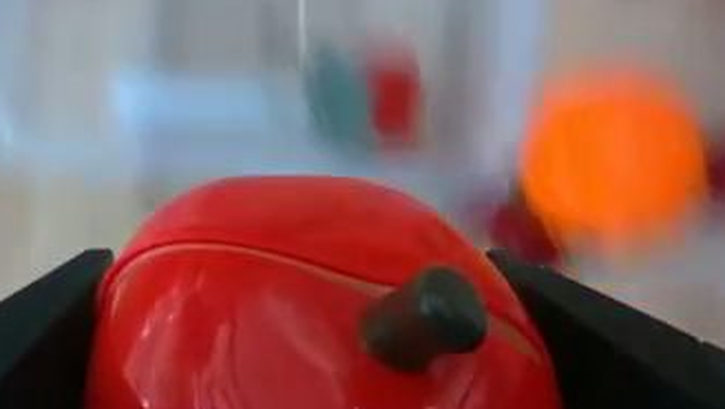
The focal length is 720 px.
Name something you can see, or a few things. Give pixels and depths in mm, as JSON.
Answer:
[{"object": "stem", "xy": [423, 319], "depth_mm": 65}, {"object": "red round fruit", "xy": [326, 361], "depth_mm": 73}]

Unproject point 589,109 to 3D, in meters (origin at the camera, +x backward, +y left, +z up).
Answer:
(-0.222, -0.065, 0.028)

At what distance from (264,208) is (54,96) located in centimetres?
22.2

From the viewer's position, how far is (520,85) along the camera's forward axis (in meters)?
0.260

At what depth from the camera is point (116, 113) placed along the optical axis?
0.879 ft

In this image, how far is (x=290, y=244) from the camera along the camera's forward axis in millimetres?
79

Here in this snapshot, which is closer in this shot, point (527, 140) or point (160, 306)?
point (160, 306)

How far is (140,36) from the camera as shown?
10.64 inches

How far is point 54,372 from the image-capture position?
0.246 feet

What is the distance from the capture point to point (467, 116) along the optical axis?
10.20 inches

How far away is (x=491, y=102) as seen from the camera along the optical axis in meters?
0.259

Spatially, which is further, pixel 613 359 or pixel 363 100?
pixel 363 100

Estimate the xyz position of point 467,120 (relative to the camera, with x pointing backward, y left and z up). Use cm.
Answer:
(-25.9, -3.5, 3.0)

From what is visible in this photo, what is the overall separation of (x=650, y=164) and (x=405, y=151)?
0.076 m

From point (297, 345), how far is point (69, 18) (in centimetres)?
24.7

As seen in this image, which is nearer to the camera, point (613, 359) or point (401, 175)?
point (613, 359)

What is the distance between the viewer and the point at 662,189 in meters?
0.221

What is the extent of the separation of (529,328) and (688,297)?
186 millimetres
